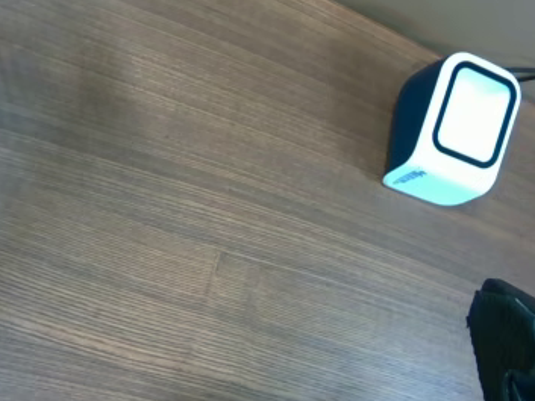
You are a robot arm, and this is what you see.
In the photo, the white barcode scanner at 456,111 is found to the right of the gripper.
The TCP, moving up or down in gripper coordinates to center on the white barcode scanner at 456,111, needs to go 9.7 cm down.
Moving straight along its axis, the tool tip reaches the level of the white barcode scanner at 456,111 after 32.1 cm.
